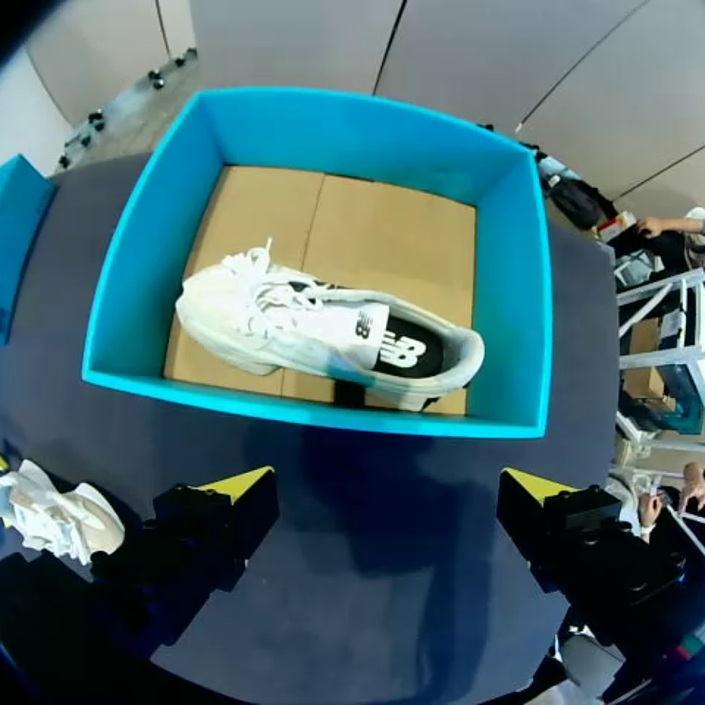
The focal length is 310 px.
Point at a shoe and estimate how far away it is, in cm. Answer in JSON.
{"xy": [259, 315], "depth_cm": 22.8}
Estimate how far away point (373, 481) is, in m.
0.329
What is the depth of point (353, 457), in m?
0.327
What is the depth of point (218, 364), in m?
0.297
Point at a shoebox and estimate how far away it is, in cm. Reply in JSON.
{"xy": [395, 150], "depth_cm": 29.5}
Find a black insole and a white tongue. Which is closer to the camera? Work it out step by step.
Black insole: pixel (413, 348), depth ≈ 29.8 cm
White tongue: pixel (350, 326), depth ≈ 23.5 cm
Compare the depths: 23.5 < 29.8
Answer: white tongue
